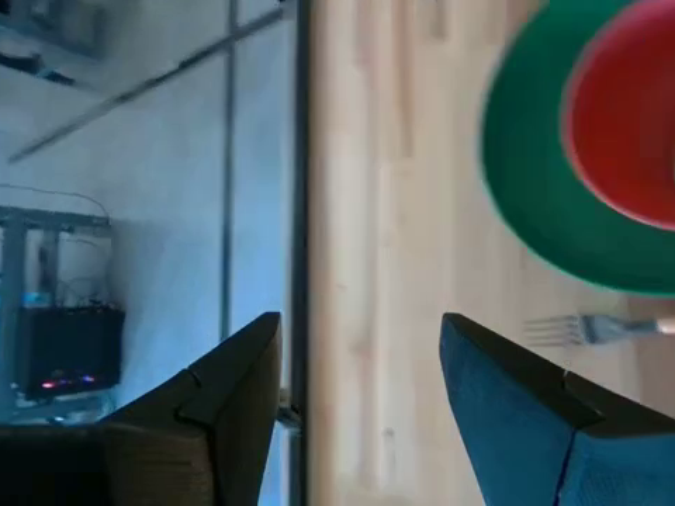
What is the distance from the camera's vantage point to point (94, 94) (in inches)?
131.74

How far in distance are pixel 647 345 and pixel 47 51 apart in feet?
13.42

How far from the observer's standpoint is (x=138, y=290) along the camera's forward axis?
9.328ft

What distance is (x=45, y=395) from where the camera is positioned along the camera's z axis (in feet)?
8.79

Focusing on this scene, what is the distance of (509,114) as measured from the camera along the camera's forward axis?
38.9 centimetres

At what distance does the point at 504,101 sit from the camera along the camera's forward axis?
389 mm

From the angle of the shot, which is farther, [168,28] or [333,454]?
[168,28]

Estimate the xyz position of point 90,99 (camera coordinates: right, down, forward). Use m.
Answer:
(-1.873, -1.167, 3.399)

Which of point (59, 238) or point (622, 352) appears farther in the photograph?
point (59, 238)

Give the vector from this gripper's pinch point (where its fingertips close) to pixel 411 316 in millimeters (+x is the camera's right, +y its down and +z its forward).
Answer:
(67, 45, 357)

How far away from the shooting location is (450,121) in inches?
17.69

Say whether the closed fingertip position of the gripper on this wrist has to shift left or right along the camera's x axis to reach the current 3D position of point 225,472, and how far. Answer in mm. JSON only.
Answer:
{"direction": "left", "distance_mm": 24}

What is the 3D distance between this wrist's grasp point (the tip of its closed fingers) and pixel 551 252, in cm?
28.5

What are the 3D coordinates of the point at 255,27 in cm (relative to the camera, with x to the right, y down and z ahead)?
(-40.1, -109.7, 220.4)

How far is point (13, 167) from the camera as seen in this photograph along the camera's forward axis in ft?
14.42

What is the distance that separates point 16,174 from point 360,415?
5.05 meters

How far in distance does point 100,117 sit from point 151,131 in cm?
80.2

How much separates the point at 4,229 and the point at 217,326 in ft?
5.57

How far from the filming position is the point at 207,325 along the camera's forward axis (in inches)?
92.57

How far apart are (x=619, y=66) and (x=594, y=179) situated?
0.08m

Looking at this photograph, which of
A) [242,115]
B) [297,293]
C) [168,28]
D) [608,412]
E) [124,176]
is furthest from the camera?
[124,176]

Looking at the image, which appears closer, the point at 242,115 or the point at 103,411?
the point at 242,115

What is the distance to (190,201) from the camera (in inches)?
98.30

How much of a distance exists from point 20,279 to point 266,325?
340.6 cm

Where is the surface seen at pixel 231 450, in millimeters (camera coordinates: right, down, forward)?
(-15, 29, 65)

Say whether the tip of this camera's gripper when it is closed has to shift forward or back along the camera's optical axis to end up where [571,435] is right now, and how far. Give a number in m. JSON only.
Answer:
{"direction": "back", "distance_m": 0.050}

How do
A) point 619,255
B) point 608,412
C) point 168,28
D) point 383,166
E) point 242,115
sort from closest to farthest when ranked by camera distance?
point 608,412 < point 619,255 < point 383,166 < point 242,115 < point 168,28
